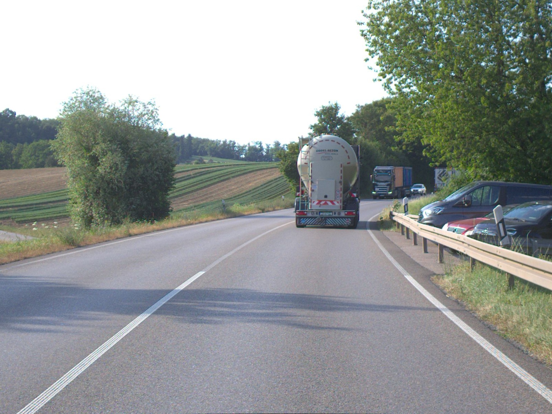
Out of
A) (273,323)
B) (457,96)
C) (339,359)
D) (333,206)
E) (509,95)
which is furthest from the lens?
(333,206)

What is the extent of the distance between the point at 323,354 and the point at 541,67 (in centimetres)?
3025

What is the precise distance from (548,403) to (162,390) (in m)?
2.90

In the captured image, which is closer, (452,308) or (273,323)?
(273,323)

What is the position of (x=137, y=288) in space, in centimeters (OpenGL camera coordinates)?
(-211, -124, -1806)

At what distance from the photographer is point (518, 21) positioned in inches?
1557

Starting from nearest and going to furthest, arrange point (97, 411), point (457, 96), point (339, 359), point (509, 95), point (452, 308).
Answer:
point (97, 411)
point (339, 359)
point (452, 308)
point (509, 95)
point (457, 96)

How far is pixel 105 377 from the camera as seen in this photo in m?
9.49

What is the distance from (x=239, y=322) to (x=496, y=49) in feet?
94.3

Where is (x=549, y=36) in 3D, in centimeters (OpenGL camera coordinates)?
(904, 561, -3900)

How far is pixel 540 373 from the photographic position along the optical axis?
10176 millimetres

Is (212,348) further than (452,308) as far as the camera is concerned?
No

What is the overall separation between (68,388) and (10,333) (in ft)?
11.9

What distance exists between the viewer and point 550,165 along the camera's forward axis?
4216cm

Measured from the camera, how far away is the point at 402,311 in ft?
49.4

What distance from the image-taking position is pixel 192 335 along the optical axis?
491 inches

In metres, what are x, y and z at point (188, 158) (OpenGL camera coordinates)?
(-5.14, 2.86, -69.61)

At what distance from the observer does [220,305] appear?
51.0ft

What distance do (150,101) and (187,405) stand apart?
65239 mm

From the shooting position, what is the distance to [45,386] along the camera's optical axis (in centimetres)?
908

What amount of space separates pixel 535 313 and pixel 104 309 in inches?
211

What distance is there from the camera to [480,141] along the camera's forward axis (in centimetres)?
4244

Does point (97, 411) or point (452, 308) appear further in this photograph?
point (452, 308)
